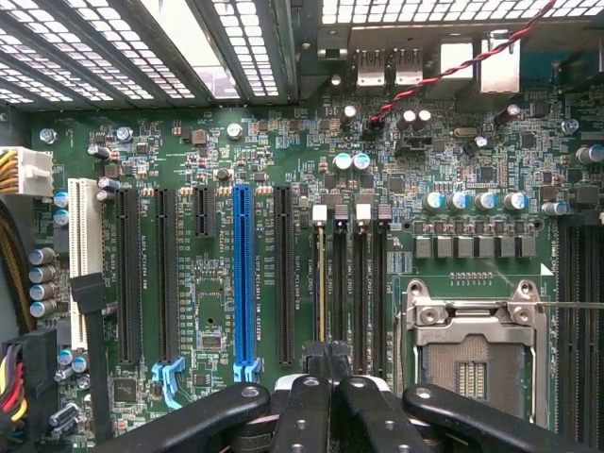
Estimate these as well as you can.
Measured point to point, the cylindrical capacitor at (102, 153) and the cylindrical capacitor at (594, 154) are twenty-four centimetres apart.
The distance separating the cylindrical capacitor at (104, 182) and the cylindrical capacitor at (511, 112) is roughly twenty centimetres.
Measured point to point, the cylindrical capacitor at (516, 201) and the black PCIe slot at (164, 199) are seventeen centimetres apart.
